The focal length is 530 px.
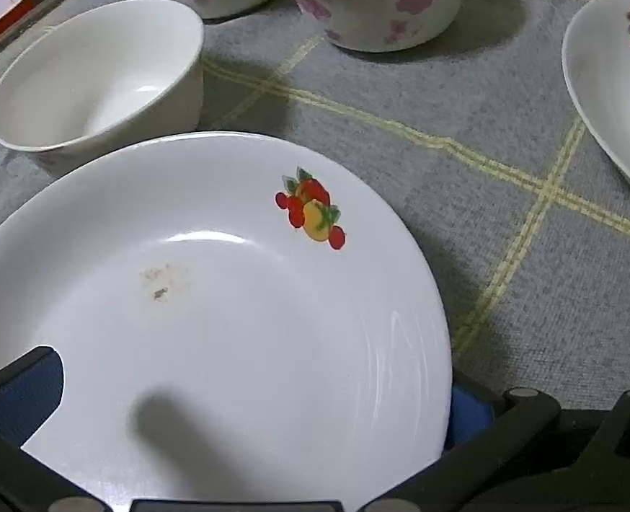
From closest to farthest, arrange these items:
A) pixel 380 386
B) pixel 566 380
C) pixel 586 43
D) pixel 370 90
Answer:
pixel 380 386, pixel 566 380, pixel 586 43, pixel 370 90

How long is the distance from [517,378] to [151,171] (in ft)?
0.460

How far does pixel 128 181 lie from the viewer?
176mm

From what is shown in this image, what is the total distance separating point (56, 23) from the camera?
39.4 centimetres

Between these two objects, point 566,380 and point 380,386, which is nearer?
point 380,386

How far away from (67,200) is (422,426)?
0.138 metres

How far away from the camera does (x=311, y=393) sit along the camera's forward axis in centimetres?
14.3

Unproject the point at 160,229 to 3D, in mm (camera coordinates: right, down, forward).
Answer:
(-53, -9, 180)

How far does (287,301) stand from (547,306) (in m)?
0.090

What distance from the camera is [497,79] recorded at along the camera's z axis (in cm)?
24.1

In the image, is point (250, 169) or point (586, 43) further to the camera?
point (586, 43)

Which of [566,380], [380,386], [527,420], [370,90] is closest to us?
[527,420]

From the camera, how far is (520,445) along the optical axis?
0.252ft

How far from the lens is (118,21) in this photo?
0.823ft

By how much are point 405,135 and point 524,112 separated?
2.27 inches

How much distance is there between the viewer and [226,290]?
0.167 meters

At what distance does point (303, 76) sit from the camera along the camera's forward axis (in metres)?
0.269

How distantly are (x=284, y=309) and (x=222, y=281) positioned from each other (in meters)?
0.024

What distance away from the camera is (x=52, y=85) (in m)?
0.253

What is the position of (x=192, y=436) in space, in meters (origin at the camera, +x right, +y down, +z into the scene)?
(-0.033, 0.051, 0.142)

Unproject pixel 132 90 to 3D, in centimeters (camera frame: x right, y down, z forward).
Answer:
(-9.8, -9.0, 27.0)

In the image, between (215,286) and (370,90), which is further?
(370,90)

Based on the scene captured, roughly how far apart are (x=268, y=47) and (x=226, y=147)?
0.147 m
